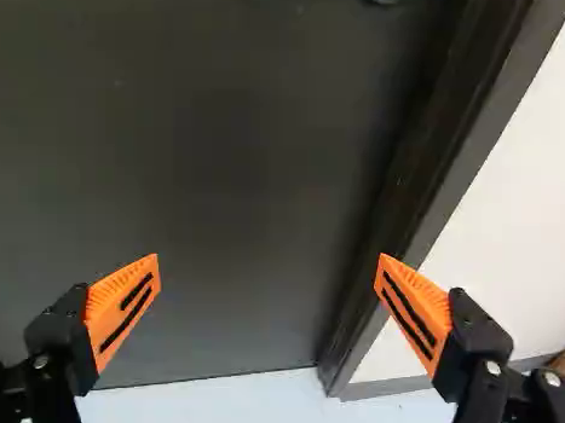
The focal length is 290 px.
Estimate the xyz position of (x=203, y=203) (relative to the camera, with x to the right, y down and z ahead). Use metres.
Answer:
(-0.115, -0.012, 0.412)

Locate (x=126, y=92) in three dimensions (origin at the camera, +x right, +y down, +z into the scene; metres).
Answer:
(-0.169, -0.129, 0.294)

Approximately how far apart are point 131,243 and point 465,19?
0.499 metres

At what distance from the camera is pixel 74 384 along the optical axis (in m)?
0.108

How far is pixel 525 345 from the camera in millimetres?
828

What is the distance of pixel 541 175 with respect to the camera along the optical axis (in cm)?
39.8

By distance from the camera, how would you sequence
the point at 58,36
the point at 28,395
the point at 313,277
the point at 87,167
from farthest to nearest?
1. the point at 313,277
2. the point at 87,167
3. the point at 58,36
4. the point at 28,395

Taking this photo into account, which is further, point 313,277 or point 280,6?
point 313,277

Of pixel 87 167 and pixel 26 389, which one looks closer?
pixel 26 389

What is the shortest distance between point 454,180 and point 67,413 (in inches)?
14.36

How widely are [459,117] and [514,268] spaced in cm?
40.6

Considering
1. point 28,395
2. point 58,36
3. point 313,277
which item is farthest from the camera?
point 313,277

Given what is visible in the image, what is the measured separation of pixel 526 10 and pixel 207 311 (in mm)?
638

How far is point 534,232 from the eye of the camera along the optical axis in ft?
1.594

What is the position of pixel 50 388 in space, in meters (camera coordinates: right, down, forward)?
(-0.078, 0.059, 0.093)

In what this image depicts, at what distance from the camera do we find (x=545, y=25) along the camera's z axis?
227mm

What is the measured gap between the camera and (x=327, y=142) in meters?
0.371

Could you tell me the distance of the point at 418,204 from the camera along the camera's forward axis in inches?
14.71

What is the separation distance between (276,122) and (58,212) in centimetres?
32.9

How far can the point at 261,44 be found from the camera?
0.922 ft

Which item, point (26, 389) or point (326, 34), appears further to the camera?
point (326, 34)

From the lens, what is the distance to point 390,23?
0.287 meters

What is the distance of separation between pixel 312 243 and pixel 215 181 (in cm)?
20.9
